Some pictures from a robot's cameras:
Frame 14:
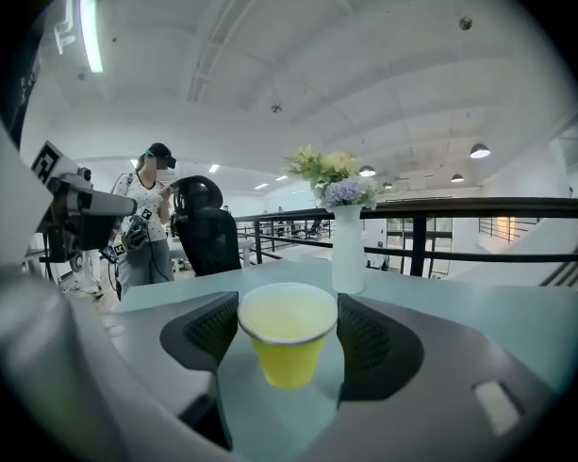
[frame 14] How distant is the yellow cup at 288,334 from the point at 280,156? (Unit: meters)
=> 3.87
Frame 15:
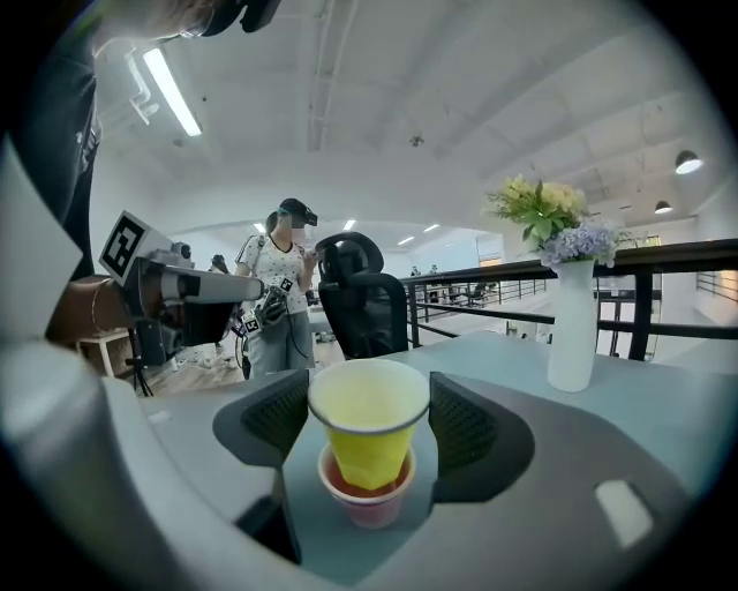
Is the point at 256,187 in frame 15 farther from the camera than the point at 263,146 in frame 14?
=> No.
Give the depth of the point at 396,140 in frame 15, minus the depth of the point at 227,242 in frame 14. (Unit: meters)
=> 2.00
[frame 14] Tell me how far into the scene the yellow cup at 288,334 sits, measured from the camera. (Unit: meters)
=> 0.07
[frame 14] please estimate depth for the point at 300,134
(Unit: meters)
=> 3.57
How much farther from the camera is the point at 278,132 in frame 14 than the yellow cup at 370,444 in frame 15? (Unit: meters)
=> 3.11
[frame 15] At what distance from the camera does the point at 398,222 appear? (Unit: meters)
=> 3.15
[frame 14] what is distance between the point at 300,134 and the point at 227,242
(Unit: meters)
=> 4.15
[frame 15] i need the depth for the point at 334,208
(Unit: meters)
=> 2.78
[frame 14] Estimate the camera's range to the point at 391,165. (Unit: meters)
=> 4.33
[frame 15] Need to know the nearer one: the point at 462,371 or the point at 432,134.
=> point at 462,371
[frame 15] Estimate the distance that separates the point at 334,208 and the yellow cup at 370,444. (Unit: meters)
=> 3.15
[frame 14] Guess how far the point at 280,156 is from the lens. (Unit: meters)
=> 3.39
